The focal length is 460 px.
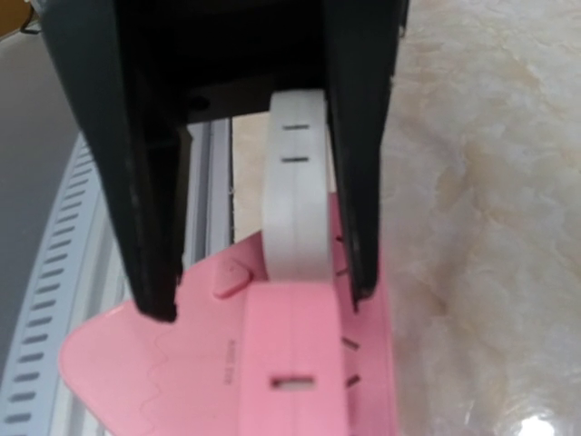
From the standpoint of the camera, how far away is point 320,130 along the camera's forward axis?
11.2 centimetres

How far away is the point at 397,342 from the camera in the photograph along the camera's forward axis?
0.569 feet

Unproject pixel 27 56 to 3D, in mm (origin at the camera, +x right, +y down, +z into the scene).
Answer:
(-340, -212, 543)

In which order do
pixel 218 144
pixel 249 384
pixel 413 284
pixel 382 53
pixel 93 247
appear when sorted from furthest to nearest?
pixel 218 144, pixel 93 247, pixel 413 284, pixel 382 53, pixel 249 384

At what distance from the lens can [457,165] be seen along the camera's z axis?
0.223 meters

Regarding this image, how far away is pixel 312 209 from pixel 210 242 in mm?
145

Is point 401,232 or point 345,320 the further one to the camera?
point 401,232

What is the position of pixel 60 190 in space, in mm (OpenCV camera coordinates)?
(-159, -20, 306)

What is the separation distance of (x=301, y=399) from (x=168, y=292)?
49 mm

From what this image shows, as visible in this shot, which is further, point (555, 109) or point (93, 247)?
point (93, 247)

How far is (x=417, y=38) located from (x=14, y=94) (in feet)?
1.402

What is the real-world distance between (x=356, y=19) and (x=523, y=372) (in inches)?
5.27

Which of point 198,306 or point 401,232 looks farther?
point 401,232

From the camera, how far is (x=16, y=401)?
0.656 feet

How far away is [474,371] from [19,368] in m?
0.215

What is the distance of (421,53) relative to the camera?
29.6cm

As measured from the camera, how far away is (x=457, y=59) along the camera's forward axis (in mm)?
281

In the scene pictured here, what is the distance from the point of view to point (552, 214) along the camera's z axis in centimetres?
18.9

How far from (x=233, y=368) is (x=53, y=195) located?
0.231m

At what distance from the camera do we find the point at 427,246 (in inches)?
7.79

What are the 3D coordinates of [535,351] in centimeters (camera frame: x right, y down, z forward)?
(9.1, 4.9, 15.4)

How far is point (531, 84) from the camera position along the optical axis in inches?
9.73

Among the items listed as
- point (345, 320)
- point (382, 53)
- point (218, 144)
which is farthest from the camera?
point (218, 144)
